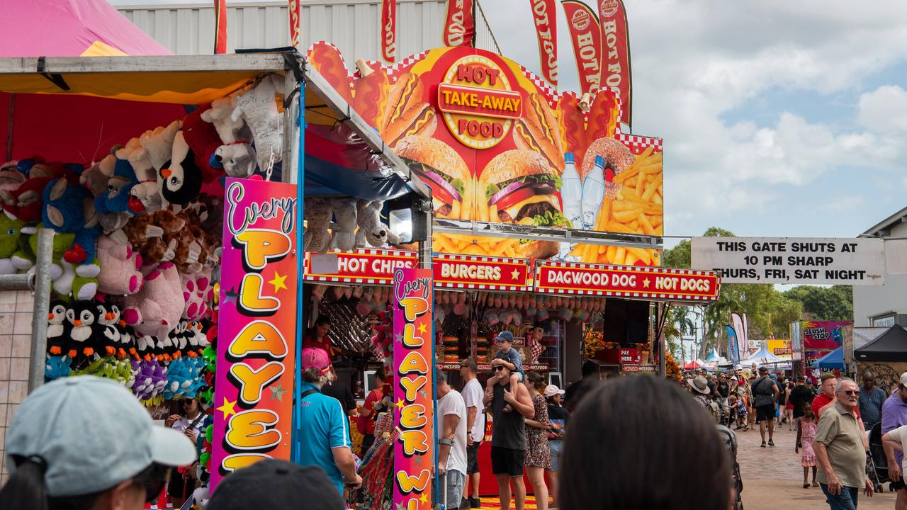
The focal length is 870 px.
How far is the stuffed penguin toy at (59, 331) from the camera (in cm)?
575.4
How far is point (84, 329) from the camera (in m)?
5.86
